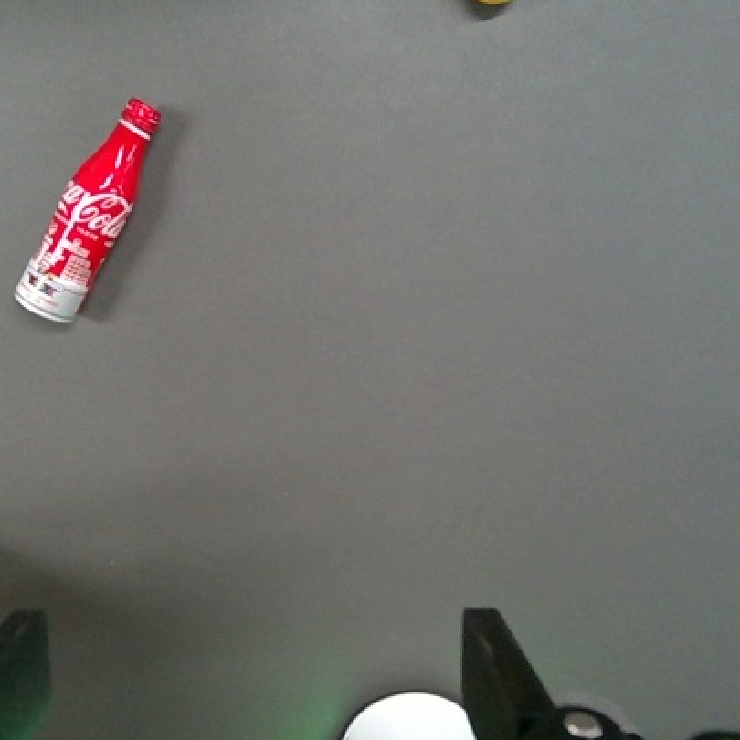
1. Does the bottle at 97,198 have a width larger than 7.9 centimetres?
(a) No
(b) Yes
a
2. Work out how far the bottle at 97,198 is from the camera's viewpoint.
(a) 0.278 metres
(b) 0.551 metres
b
